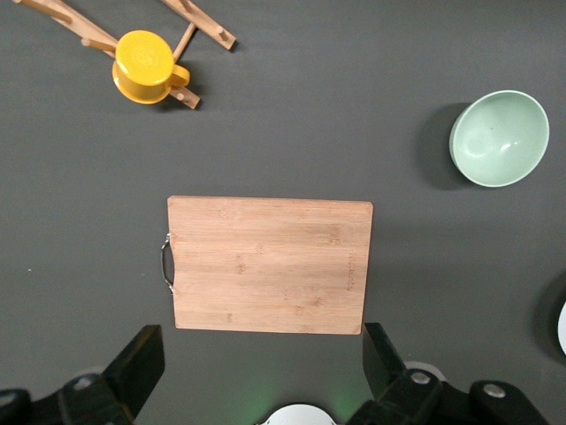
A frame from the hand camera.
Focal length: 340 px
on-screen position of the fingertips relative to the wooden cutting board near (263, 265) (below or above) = below
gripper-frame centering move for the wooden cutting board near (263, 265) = 27 millimetres to the left and 57 millimetres down
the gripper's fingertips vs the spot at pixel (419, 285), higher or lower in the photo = lower
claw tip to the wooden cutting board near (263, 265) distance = 418 millimetres
